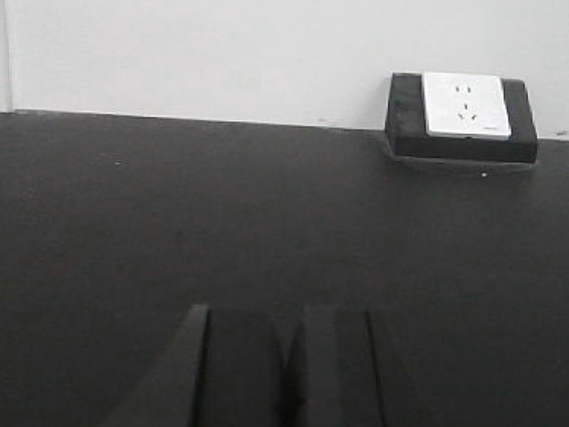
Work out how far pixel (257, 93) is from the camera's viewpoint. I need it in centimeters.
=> 81.4 cm
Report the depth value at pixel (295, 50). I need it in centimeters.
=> 79.7 cm
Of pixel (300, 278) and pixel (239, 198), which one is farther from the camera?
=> Pixel (239, 198)
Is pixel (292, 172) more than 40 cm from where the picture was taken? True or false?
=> True
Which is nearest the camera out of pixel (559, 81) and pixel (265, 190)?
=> Pixel (265, 190)
